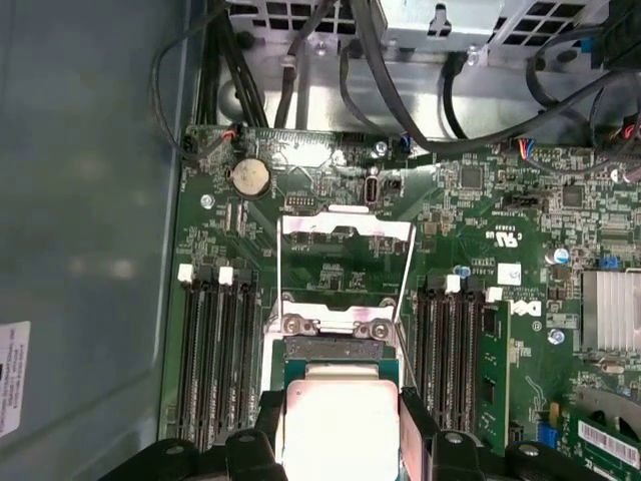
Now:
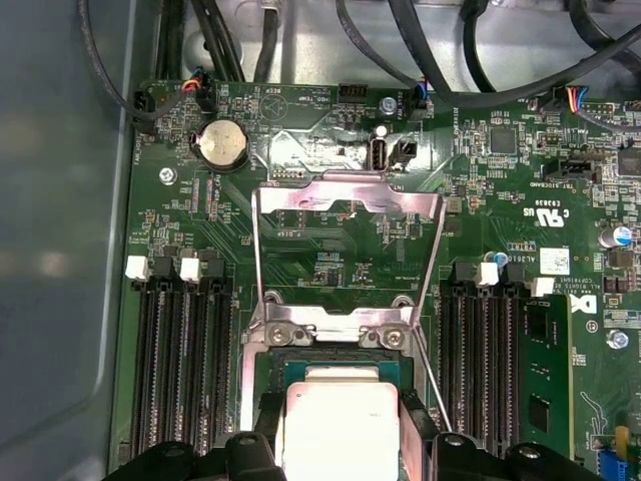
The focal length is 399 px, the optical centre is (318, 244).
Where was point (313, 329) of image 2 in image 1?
[318, 322]
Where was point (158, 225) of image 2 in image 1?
[199, 239]
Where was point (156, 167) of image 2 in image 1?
[198, 194]
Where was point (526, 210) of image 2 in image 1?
[487, 233]
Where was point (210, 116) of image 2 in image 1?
[241, 154]
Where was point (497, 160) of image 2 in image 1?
[466, 193]
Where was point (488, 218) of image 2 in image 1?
[457, 239]
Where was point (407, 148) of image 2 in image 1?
[394, 184]
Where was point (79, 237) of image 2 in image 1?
[145, 250]
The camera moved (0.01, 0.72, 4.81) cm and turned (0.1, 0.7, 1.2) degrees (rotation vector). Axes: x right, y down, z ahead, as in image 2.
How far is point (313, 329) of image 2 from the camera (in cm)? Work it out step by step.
Match in image 1: (318, 322)
Lens distortion: small
Corrected for the turn = (318, 322) rotated by (-0.1, -0.7, -1.2) degrees = (315, 323)
Disparity in y = 323 − 329 = -6 px, too small to triangulate
Estimated depth ≈ 16.2 cm
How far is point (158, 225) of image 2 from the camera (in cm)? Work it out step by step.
Match in image 1: (199, 239)
Lens distortion: small
Corrected for the turn = (199, 239) rotated by (-0.1, -0.7, -1.2) degrees = (194, 242)
Disparity in x = 194 − 158 = 36 px
Pixels from centre = 194 − 318 = -124 px
Depth = (focal length × move right − pixels from centre × move ahead) ÷ disparity = (399 × 0.01 − (-124) × 4.81) ÷ 36 = (3.99 − (-596.44)) ÷ 36 = 600.43 ÷ 36 = 16.7 cm
